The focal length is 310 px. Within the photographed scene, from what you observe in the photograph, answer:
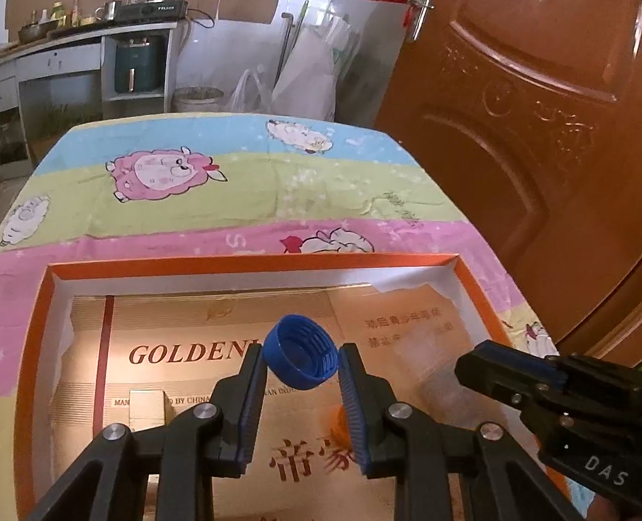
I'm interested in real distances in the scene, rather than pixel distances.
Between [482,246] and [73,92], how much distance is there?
1945mm

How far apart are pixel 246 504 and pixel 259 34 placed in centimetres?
198.9

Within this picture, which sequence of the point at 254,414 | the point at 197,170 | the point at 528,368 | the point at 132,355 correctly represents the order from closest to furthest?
the point at 254,414, the point at 528,368, the point at 132,355, the point at 197,170

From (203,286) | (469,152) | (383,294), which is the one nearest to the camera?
(203,286)

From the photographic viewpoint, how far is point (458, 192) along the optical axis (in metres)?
0.668

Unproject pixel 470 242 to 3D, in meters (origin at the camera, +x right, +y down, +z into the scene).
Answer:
(0.176, -0.022, 0.330)

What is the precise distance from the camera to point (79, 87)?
1069 millimetres

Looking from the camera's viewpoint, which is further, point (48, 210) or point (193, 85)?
point (193, 85)

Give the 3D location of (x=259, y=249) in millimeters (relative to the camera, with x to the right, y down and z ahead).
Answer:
(-46, -8, 230)

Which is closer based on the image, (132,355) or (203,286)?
(132,355)

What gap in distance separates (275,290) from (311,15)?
1967mm

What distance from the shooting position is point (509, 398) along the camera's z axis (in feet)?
0.366

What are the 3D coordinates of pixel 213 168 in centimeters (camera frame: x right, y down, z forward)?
(-11.0, -9.7, 29.5)

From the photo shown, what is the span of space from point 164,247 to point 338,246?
0.458 ft

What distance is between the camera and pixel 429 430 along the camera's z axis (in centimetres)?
6.9

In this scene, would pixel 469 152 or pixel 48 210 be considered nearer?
pixel 48 210

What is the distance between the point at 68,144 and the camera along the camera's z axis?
0.281 meters

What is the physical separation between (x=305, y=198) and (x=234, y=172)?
79 millimetres

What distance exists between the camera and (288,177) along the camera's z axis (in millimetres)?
313

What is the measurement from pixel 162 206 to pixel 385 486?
0.265m

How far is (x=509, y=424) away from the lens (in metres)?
0.168

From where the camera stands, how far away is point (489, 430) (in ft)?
0.214

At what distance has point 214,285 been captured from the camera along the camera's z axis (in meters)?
0.183
